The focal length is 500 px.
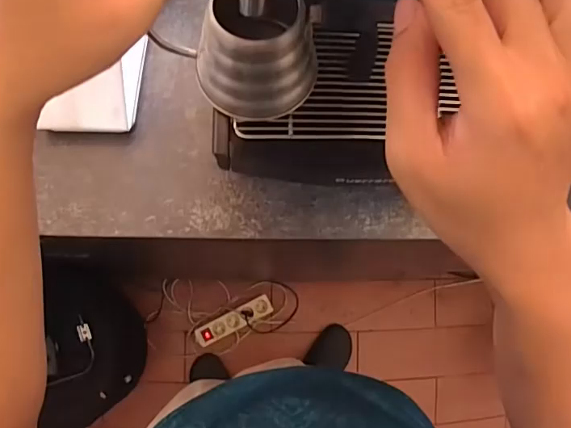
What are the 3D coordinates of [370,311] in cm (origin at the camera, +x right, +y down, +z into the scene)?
(24.5, 28.2, 140.3)

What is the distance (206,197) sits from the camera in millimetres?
556

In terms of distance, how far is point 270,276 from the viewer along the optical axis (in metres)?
1.378

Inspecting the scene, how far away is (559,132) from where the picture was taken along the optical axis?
0.163 m

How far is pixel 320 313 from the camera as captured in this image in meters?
1.385

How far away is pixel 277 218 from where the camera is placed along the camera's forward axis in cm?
55.6

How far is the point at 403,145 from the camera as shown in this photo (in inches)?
7.39

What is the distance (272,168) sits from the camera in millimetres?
463

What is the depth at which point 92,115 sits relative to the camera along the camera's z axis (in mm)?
514

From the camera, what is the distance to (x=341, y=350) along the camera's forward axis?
1325mm
